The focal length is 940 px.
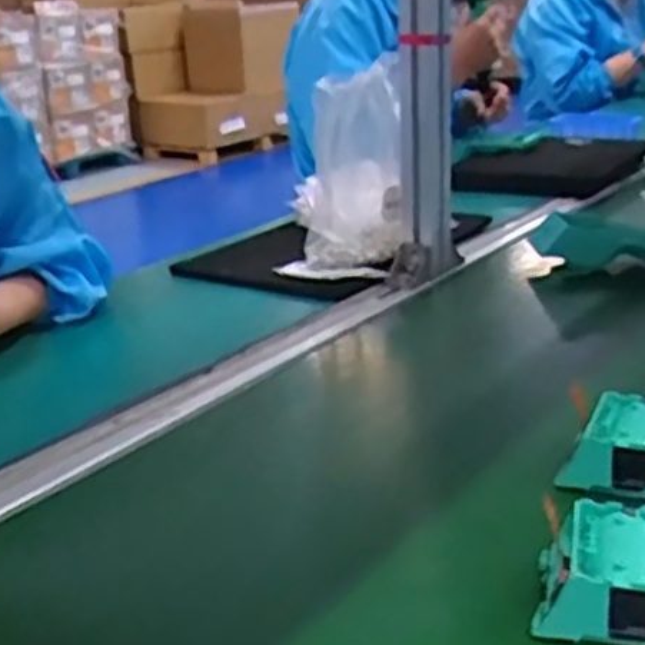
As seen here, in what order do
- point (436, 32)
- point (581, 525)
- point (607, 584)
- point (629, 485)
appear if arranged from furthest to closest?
1. point (436, 32)
2. point (629, 485)
3. point (581, 525)
4. point (607, 584)

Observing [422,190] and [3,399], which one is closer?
[3,399]

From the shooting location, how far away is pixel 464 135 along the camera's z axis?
5.386ft

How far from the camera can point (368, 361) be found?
1050 mm

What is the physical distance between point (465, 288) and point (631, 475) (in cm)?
51.0

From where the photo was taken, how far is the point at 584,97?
8.262 feet

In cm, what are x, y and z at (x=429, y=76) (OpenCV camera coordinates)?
(11.3, -25.9, 98.4)

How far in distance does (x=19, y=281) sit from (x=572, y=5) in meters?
2.123

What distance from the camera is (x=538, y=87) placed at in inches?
100.98

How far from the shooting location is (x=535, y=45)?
8.476 feet

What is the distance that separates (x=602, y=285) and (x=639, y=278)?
2.22 inches

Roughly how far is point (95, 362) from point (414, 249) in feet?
1.209

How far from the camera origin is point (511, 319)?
1.052 m

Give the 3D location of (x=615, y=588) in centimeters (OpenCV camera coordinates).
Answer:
(14.1, 12.8, 46.0)

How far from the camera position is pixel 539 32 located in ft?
8.505

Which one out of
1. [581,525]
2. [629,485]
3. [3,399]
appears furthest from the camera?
[3,399]

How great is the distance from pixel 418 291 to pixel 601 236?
214 millimetres

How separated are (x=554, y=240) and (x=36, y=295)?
1.826 ft

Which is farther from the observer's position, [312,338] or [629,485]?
[312,338]

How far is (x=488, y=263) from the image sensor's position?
3.552ft

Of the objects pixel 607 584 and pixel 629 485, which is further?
pixel 629 485

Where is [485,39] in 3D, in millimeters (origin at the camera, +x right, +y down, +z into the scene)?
(271, -471, 1554)

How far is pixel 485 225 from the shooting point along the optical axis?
4.134 feet
